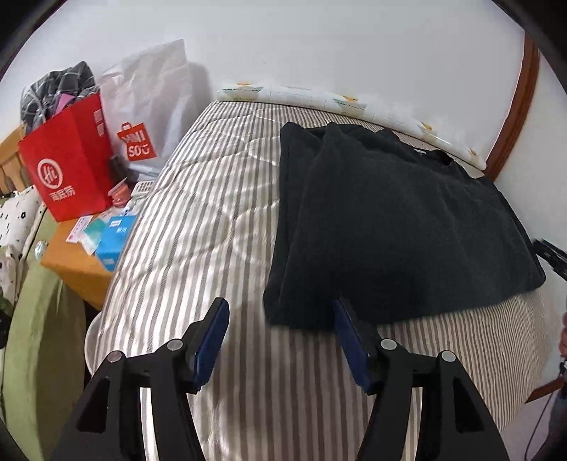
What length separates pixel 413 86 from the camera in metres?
0.389

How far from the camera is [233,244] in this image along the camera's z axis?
0.595ft

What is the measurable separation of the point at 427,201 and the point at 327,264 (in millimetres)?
171

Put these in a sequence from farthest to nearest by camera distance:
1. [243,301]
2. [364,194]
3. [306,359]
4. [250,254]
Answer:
1. [364,194]
2. [250,254]
3. [243,301]
4. [306,359]

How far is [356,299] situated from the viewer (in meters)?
0.147

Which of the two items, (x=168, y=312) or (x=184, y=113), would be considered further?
(x=184, y=113)

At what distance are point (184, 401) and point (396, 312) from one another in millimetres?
158

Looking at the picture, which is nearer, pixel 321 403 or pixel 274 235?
pixel 321 403

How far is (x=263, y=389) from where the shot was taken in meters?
0.114

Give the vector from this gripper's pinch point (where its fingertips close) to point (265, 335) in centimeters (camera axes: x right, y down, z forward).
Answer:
(-0.9, 2.6, 0.7)

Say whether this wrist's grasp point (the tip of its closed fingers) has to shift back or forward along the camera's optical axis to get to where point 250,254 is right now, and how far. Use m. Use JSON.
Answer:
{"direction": "forward", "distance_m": 0.047}

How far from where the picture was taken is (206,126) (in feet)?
1.055

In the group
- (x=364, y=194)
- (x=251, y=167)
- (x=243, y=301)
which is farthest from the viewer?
(x=251, y=167)

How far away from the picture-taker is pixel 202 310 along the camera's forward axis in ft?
0.465

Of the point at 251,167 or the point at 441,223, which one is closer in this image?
the point at 441,223

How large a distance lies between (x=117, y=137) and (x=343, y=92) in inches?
21.65

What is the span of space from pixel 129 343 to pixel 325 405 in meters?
0.140

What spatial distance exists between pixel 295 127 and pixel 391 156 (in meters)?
0.153

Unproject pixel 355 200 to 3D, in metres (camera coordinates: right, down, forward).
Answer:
(0.071, -0.041, 0.195)

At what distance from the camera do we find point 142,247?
0.166 metres

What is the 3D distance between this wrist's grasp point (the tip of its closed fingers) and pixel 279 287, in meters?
0.016

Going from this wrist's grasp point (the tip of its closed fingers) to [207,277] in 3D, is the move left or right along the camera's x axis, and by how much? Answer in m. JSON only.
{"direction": "left", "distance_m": 0.055}

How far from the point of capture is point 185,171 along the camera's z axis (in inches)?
9.33

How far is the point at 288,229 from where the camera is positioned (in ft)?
0.607

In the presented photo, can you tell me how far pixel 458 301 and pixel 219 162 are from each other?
0.313 meters

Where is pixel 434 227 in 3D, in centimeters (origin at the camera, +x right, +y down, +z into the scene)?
(16.6, -1.8, 19.1)

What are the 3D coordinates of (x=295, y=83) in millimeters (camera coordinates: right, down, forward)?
(38, -383, 417)
